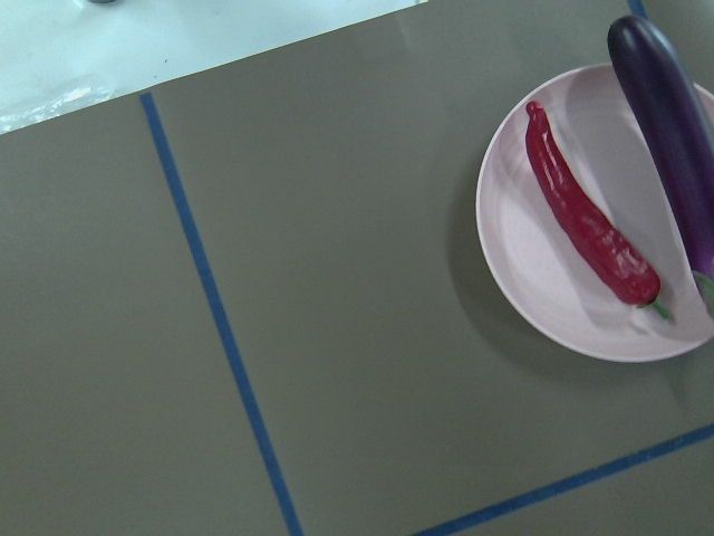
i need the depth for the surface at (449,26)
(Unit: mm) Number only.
418
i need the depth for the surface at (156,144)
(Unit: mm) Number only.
407
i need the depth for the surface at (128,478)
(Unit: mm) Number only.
391
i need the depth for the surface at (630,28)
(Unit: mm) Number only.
358
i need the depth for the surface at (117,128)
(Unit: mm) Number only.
406
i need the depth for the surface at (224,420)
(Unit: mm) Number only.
396
